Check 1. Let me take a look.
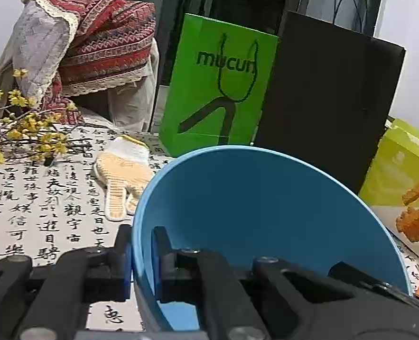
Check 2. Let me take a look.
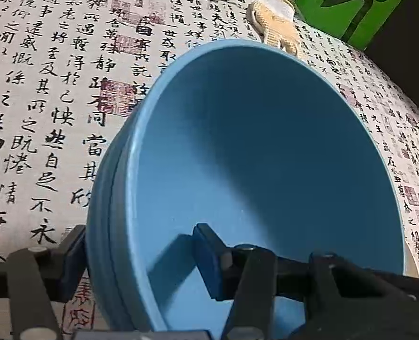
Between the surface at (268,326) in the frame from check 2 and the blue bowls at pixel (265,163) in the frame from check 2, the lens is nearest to the surface at (268,326) in the frame from check 2.
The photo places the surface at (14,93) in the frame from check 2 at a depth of 306 mm.
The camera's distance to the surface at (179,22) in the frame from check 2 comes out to 493 mm.
